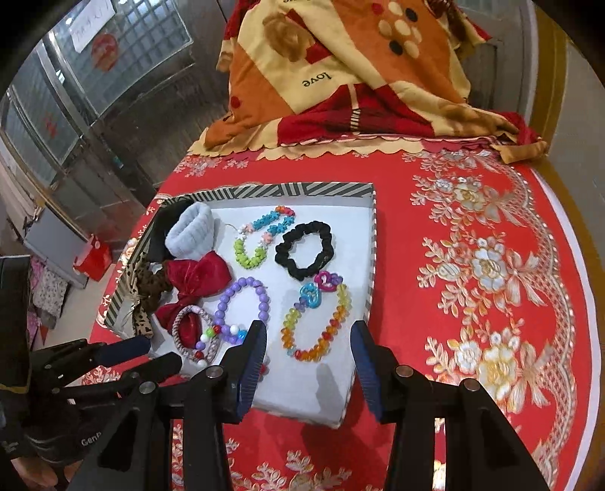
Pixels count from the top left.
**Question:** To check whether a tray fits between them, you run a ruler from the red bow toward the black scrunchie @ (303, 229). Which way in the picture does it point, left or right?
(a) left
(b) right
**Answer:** (b) right

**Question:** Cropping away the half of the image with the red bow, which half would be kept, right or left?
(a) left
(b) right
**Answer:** (b) right

